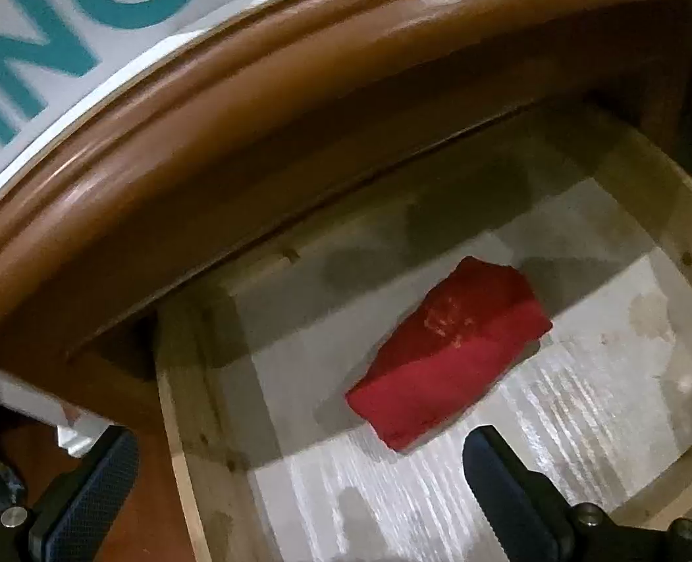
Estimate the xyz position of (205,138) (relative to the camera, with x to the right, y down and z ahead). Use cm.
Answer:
(-3.4, -3.6, 9.3)

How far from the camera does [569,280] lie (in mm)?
261

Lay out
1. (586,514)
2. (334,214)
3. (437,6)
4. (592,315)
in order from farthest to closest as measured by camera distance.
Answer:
1. (334,214)
2. (592,315)
3. (437,6)
4. (586,514)

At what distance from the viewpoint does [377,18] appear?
0.298 ft

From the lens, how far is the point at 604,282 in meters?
0.25

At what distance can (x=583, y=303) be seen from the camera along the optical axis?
0.25 metres

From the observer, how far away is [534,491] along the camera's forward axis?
0.237 feet

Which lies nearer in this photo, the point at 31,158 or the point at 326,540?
the point at 31,158

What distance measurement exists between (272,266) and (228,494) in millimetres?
184

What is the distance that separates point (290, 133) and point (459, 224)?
0.21 m

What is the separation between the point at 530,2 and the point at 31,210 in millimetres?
159

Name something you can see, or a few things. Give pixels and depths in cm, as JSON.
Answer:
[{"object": "folded red underwear", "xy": [448, 355], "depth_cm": 21.7}]

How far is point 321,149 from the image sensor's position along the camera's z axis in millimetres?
139

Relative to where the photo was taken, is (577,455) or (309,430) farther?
(309,430)

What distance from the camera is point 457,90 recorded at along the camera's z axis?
141mm

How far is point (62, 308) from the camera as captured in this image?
0.14 metres

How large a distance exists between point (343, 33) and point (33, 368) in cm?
19.8

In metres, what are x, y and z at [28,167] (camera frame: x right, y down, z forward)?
(-0.098, -0.039, 0.095)
